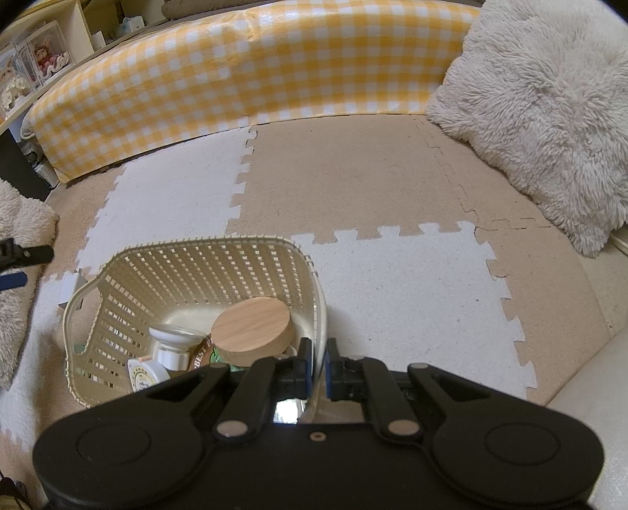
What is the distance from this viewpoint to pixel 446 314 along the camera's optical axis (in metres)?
0.254

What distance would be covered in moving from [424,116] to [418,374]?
51.2 centimetres

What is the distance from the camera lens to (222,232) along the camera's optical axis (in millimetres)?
339

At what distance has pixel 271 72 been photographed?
38.3 cm

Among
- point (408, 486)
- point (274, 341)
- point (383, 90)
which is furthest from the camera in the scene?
point (383, 90)

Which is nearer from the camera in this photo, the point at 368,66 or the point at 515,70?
the point at 515,70

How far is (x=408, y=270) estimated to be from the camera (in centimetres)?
28.4

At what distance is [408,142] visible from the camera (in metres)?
0.407

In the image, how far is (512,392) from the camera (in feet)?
0.671

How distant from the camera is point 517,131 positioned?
0.921ft

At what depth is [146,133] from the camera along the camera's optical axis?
0.453 metres

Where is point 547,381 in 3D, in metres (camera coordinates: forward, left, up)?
(0.201, -0.217, -0.105)

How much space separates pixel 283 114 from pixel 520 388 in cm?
53.1

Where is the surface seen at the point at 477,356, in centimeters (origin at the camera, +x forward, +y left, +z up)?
(22.8, -14.1, -7.6)

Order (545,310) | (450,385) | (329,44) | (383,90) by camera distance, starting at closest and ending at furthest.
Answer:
(450,385) < (545,310) < (329,44) < (383,90)

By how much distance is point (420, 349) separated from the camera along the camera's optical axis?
0.786 ft

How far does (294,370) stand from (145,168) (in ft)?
1.770

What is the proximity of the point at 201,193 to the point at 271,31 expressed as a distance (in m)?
0.270

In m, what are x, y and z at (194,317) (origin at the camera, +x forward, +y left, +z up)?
(0.272, 0.127, -0.046)

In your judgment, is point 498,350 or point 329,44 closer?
point 498,350

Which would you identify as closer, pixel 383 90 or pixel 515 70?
pixel 515 70

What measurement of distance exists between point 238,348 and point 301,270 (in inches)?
3.02

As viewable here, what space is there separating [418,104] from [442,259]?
33.8cm
